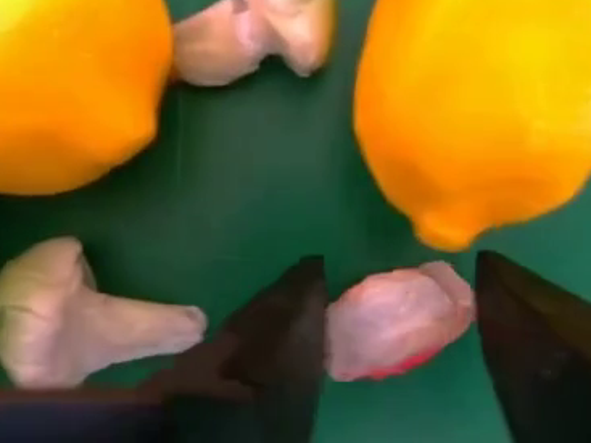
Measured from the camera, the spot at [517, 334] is 8.2 centimeters away.
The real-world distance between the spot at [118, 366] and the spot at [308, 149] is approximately 6.2 centimeters.
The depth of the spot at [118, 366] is 11.5 centimeters.
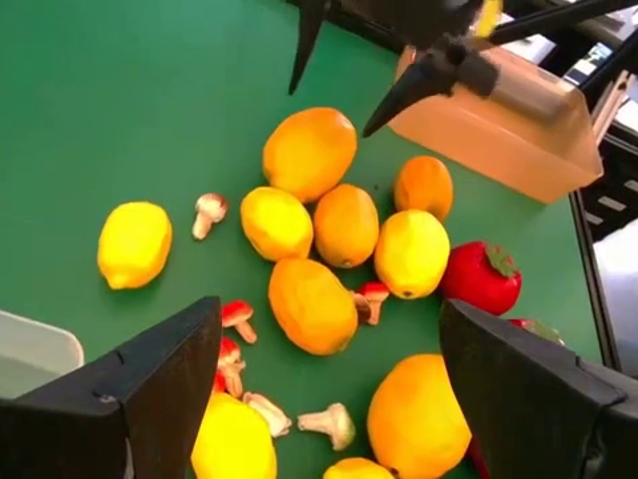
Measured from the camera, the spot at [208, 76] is 45.3 centimeters away.
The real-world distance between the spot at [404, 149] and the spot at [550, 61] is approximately 49.9 centimeters.
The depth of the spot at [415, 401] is 27.8 centimeters.
